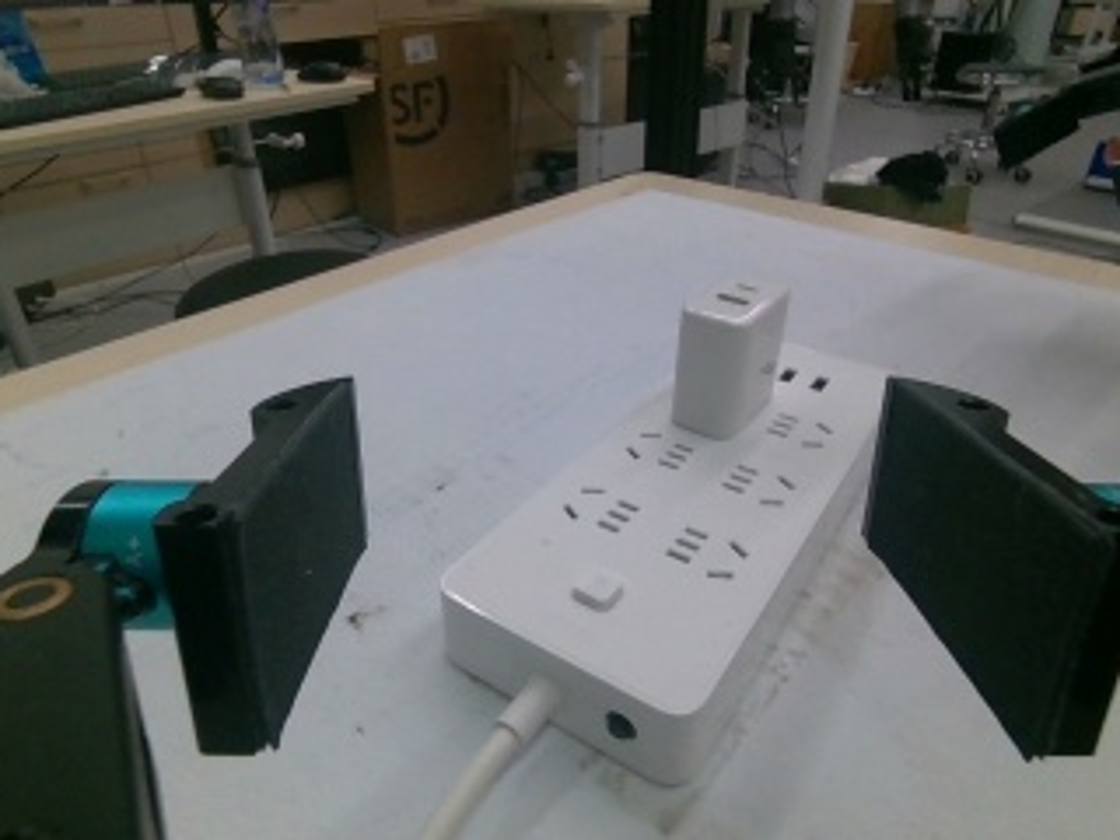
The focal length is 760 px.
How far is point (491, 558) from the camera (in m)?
0.237
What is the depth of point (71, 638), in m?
0.058
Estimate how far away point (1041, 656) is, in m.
0.075
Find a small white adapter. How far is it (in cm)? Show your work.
Position in the image: (733, 327)
Endpoints: (716, 435), (738, 286)
Size in the image = √((738 - 716)² + (435 - 286)²) = 151 px
Real size ≈ 5.7 cm
Depth = focal length × real size / size in the image = 760 × 5.7 / 151 = 28.7 cm
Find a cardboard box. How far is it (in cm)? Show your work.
Position in the image: (428, 131)
Endpoints: (351, 129), (509, 125)
Size in the image = √((509 - 351)² + (129 - 125)²) = 158 px
Real size ≈ 58.0 cm
Depth = focal length × real size / size in the image = 760 × 58.0 / 158 = 279.0 cm
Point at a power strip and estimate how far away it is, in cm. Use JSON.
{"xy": [624, 593], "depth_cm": 22.4}
